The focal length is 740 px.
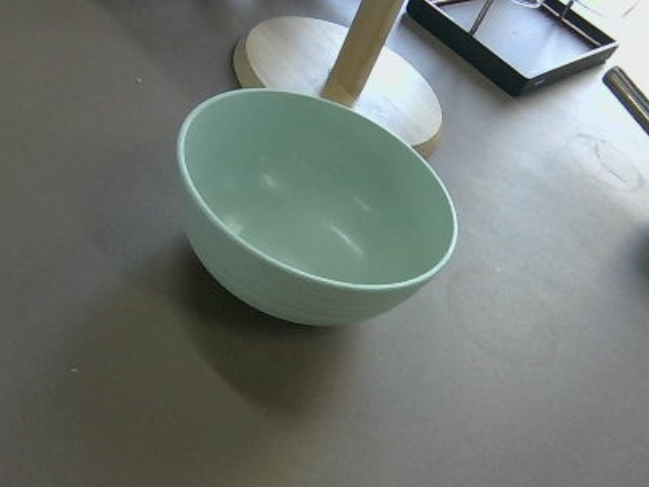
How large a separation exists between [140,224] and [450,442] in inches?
6.92

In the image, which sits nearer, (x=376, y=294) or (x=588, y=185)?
(x=376, y=294)

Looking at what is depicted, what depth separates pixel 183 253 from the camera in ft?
1.15

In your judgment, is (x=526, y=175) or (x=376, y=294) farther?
(x=526, y=175)

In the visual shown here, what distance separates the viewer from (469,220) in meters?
0.46

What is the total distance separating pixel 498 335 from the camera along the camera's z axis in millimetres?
391

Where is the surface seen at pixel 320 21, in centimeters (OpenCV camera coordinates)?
(-0.3, -16.3, 55.0)

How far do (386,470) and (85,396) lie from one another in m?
0.12

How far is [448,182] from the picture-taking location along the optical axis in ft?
1.57

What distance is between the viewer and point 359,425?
317 millimetres

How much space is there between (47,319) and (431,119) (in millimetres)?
301

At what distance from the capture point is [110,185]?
36.6cm

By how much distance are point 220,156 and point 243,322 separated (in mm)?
80

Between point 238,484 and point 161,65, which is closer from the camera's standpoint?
point 238,484

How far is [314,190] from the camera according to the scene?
38.6 cm

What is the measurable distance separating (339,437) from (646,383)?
0.20m

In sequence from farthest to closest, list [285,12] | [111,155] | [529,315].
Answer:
1. [285,12]
2. [529,315]
3. [111,155]

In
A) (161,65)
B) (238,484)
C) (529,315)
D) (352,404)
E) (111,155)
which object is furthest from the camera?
(161,65)

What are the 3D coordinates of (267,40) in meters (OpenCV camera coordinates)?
(-0.038, -0.136, 0.501)

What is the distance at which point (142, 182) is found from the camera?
37.6 centimetres

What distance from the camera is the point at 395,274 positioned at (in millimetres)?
354

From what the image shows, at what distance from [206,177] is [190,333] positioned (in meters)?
0.07

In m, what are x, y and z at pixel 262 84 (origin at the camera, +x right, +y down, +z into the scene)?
(-0.038, -0.098, 0.462)
